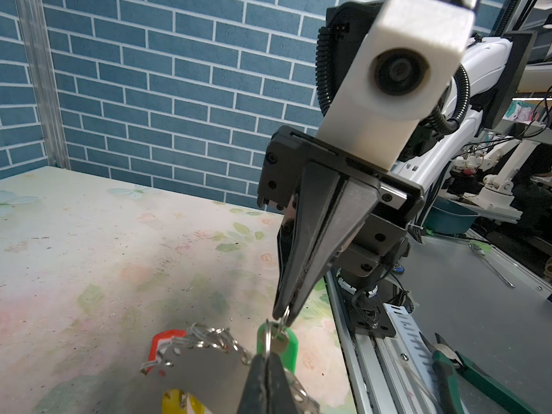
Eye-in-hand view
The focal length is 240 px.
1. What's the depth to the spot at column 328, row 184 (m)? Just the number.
0.122
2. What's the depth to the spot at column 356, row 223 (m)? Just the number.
0.116
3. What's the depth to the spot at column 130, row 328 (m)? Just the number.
0.271
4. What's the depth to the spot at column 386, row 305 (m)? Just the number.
0.413
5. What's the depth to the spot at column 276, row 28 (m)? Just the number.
0.553
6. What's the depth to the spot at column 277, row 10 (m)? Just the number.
0.542
